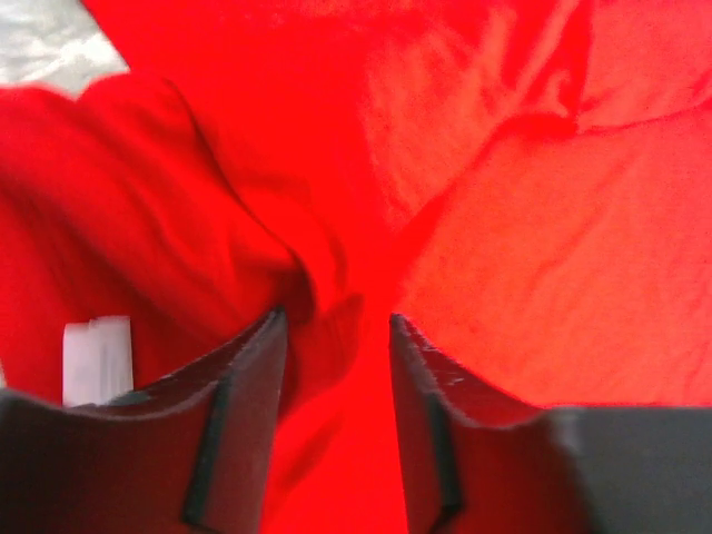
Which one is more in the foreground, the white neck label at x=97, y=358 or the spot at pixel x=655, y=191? white neck label at x=97, y=358
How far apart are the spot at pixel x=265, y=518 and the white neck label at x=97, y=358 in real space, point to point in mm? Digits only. 97
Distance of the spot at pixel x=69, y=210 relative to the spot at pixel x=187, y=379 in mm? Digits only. 61
